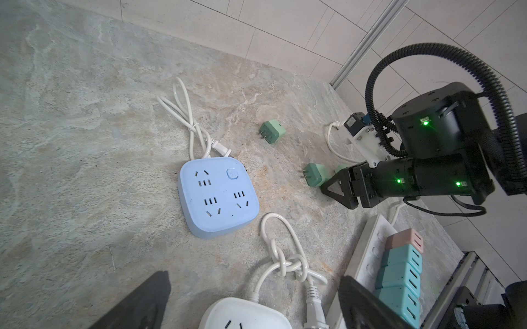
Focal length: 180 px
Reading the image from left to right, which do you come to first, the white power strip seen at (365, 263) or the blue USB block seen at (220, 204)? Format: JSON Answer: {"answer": "the blue USB block"}
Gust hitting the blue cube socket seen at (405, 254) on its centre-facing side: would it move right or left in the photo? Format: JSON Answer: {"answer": "right"}
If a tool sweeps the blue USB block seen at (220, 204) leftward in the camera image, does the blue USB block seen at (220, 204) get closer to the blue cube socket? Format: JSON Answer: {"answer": "no"}
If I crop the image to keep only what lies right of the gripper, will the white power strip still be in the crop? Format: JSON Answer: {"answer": "yes"}
